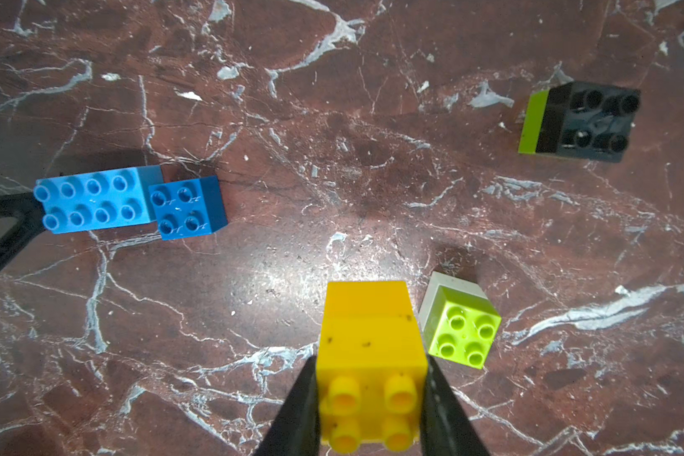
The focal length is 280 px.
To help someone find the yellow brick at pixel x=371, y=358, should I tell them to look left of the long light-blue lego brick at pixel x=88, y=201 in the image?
no
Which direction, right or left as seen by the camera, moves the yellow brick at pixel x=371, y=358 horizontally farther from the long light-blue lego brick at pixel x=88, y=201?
right
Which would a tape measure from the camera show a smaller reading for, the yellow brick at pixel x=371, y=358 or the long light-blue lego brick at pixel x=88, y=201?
the yellow brick
